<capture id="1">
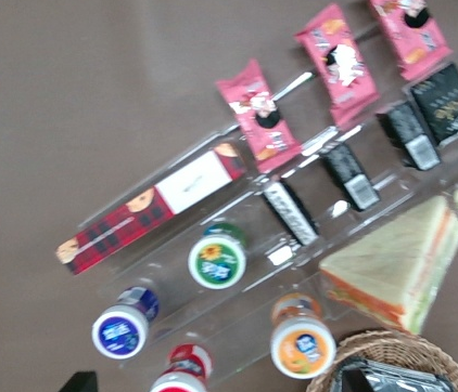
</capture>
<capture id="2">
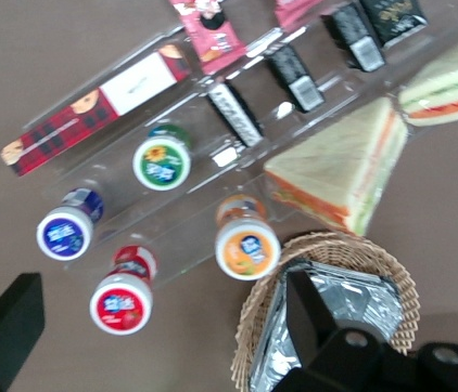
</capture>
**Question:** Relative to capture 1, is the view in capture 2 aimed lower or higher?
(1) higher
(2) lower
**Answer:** (2) lower

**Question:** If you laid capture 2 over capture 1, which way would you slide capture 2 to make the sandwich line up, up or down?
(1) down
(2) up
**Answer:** (1) down

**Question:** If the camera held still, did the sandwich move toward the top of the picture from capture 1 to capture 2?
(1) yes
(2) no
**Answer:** (1) yes

